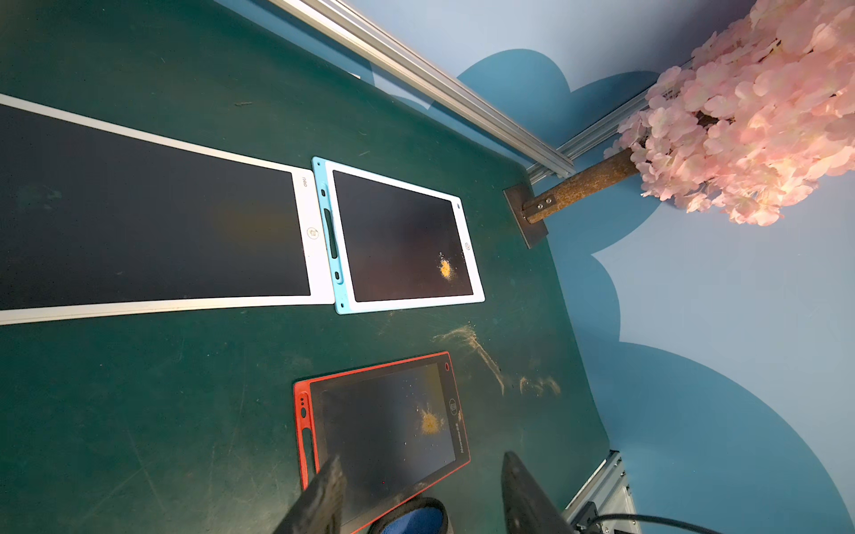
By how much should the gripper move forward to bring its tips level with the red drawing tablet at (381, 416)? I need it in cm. 17.3 cm
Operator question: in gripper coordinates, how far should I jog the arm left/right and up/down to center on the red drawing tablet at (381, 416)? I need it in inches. left 1.8 in and down 7.3 in
